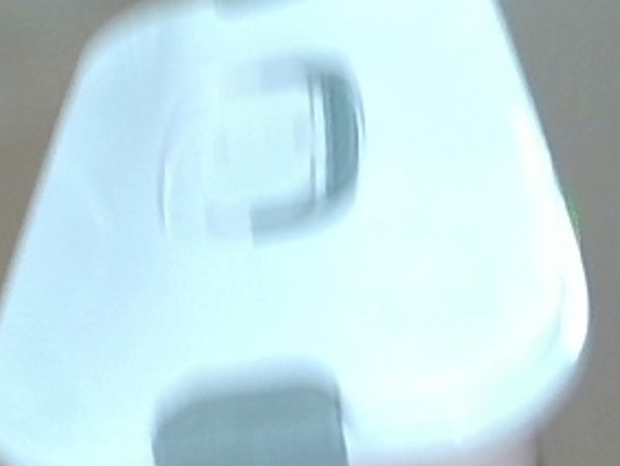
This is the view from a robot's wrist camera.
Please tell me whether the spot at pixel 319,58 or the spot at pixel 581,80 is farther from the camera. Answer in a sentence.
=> Comparing how far the spot at pixel 319,58 and the spot at pixel 581,80 are from the camera, the farther is the spot at pixel 581,80.
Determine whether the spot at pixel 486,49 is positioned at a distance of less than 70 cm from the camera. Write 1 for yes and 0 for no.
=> 1
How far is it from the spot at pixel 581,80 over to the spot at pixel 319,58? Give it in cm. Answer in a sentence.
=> The vector from the spot at pixel 581,80 to the spot at pixel 319,58 has a length of 27.6 cm.
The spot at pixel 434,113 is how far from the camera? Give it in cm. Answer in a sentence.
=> The estimated depth of the spot at pixel 434,113 from the camera is 37.5 cm.
